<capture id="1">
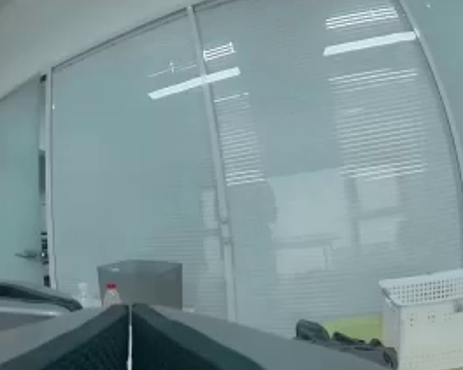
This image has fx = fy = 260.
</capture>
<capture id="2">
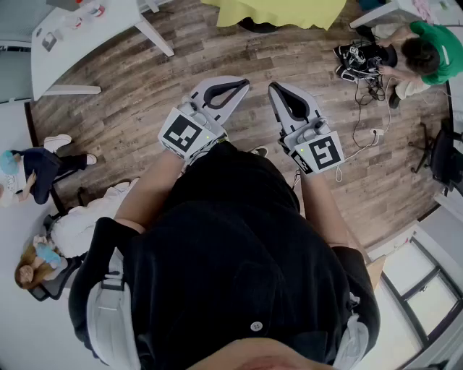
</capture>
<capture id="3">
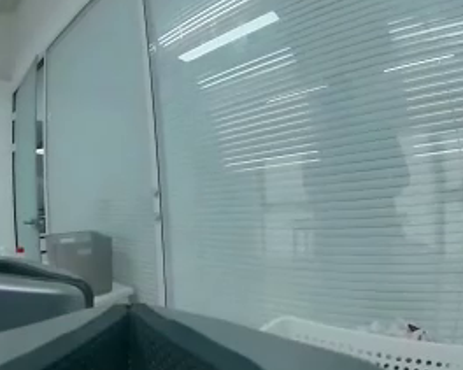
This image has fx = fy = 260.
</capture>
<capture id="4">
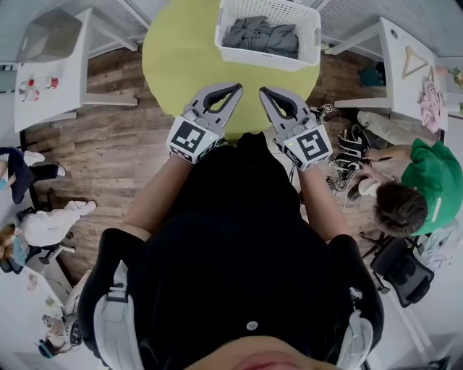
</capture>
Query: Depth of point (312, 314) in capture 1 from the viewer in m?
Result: 1.2 m
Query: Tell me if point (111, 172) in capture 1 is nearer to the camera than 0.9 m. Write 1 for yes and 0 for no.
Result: 0
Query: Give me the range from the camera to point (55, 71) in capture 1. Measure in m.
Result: 1.5 m
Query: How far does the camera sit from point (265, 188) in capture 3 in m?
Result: 0.8 m
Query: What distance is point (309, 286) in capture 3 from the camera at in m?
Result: 0.7 m
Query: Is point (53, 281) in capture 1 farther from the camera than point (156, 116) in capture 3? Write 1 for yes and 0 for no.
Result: 1
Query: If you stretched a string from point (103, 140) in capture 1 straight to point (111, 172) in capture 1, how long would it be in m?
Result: 0.2 m
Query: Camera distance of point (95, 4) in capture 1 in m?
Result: 1.4 m
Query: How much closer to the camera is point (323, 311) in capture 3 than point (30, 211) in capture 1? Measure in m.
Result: 0.7 m
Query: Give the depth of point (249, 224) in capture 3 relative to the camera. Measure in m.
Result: 0.8 m
